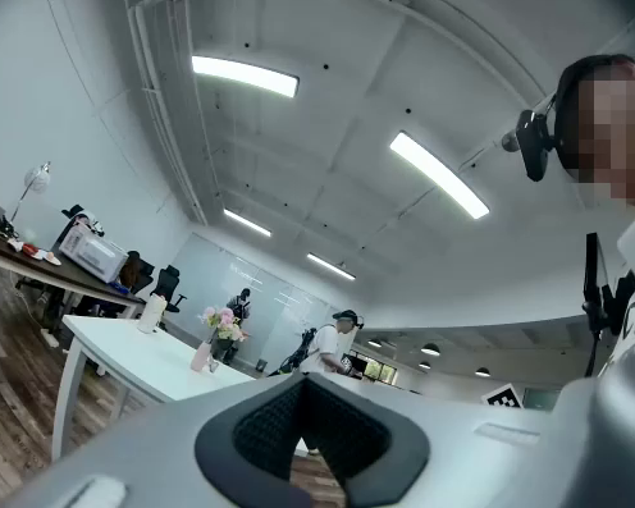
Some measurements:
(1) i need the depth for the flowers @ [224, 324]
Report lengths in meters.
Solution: The camera is 0.689 meters from the flowers @ [224, 324].
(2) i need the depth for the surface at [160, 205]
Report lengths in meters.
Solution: The camera is 3.481 meters from the surface at [160, 205].
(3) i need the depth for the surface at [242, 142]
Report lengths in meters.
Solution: The camera is 3.449 meters from the surface at [242, 142].
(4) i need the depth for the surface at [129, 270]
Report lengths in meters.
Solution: The camera is 1.847 meters from the surface at [129, 270].
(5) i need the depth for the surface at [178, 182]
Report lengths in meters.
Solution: The camera is 3.685 meters from the surface at [178, 182].
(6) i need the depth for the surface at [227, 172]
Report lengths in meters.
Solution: The camera is 4.445 meters from the surface at [227, 172].
